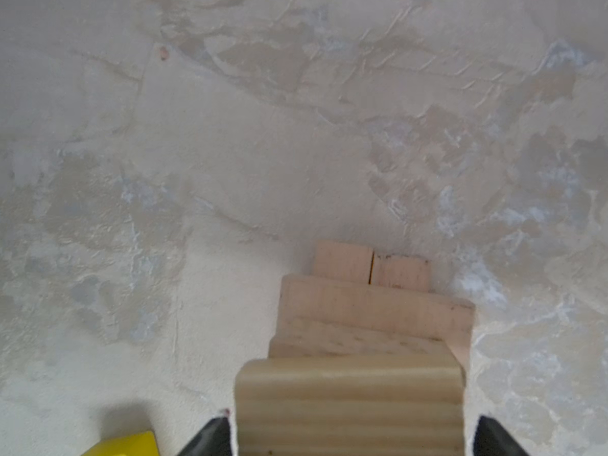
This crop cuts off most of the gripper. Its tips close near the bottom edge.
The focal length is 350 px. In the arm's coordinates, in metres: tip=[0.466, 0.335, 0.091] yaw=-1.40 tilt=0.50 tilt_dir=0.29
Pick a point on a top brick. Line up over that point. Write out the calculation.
Top brick: at (349, 454)
Where the gripper would land: (349, 444)
Gap right in the image ≈ 0.000 m
Gap up in the image ≈ 0.000 m
Image right, in the arm's axes = (cos(yaw), sin(yaw)) = (cos(-1.40), sin(-1.40)) = (0.170, -0.985)
Image up, in the arm's axes = (-sin(yaw), cos(yaw)) = (0.985, 0.170)
Move = gap right × image right + gap up × image up = 0.000 × (0.170, -0.985) + 0.000 × (0.985, 0.170) = (0.000, 0.000) m
Target = tip + move = (0.466, 0.335) + (0.000, 0.000) = (0.466, 0.335) m
Length of the move = √(0.000² + 0.000²) = 0.000 m
Lined up to begin with (within 0.02 m)? 0.000 < 0.02, so yes
